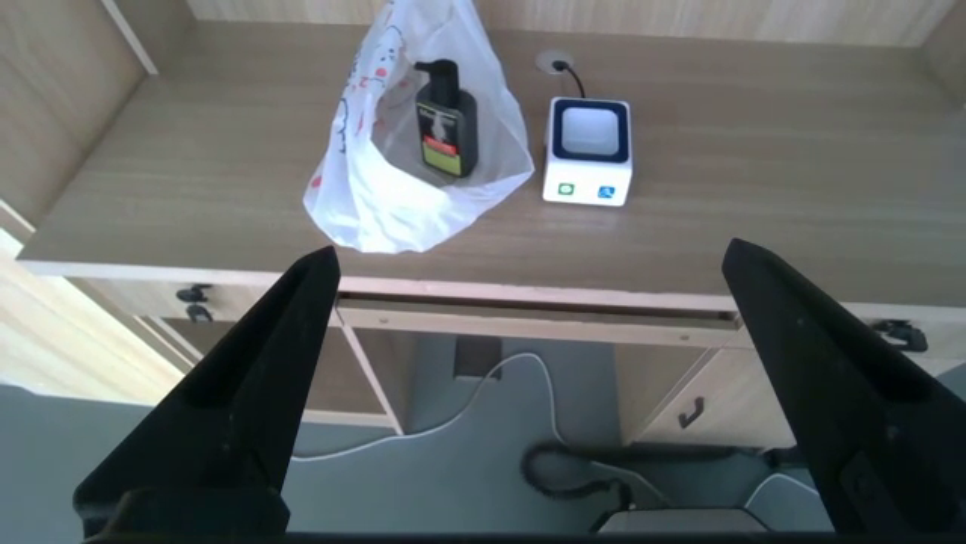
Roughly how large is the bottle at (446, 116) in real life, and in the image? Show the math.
Real span ≈ 12.7 cm
Opposite edges: (444, 59), (449, 172)
Span in the image = sqrt((449 - 444)^2 + (172 - 59)^2) = 113 px
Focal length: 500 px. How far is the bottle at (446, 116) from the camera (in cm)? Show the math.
Distance from the camera = focal length * real span / span in the image = 500 * 12.7 / 113 = 56.2 cm
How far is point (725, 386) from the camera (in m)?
0.757
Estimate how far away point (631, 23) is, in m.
0.760
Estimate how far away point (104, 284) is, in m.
0.600
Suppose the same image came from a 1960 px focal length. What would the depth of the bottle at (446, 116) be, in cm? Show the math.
Distance from the camera = focal length * real span / span in the image = 1960 * 12.7 / 113 = 220.3 cm
